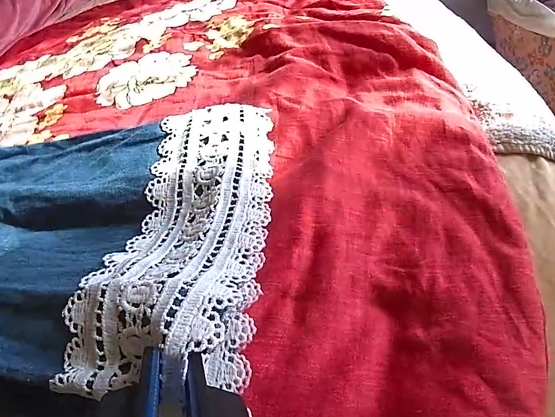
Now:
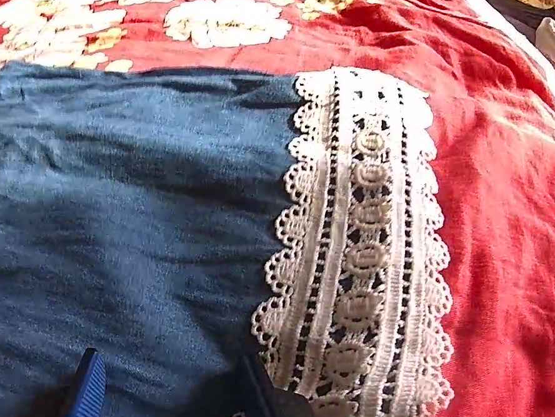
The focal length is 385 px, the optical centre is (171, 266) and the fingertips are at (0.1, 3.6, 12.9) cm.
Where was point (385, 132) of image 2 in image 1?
[225, 142]
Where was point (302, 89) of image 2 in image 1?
[165, 126]
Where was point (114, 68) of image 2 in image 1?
[55, 140]
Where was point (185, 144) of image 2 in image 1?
[84, 188]
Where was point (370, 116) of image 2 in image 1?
[214, 134]
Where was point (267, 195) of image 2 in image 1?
[135, 209]
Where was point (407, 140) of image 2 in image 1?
[244, 145]
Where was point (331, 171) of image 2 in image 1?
[179, 178]
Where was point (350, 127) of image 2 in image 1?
[197, 144]
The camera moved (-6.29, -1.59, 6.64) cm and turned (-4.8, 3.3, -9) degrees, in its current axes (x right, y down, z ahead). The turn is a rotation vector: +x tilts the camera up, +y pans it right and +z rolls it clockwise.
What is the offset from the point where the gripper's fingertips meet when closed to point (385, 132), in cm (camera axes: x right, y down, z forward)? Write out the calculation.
Match in image 1: (225, 142)
Lens distortion: too large to triangulate
Depth by eye ≈ 14.0 cm
Right of the camera ≈ 9.3 cm
Down from the camera ≈ -5.8 cm
From the fingertips = (right, down, depth) − fingertips = (9.3, -5.8, 14.0) − (0.1, 3.6, 12.9) = (9.2, -9.4, 1.1) cm
Is that point where the fingertips would close? no
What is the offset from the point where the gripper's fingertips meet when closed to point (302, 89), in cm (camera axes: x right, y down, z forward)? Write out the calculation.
Match in image 1: (165, 126)
Lens distortion: too large to triangulate
Depth by eye ≈ 16.0 cm
Right of the camera ≈ 6.2 cm
Down from the camera ≈ -8.3 cm
From the fingertips = (right, down, depth) − fingertips = (6.2, -8.3, 16.0) − (0.1, 3.6, 12.9) = (6.1, -11.9, 3.1) cm
Is that point where the fingertips would close? no
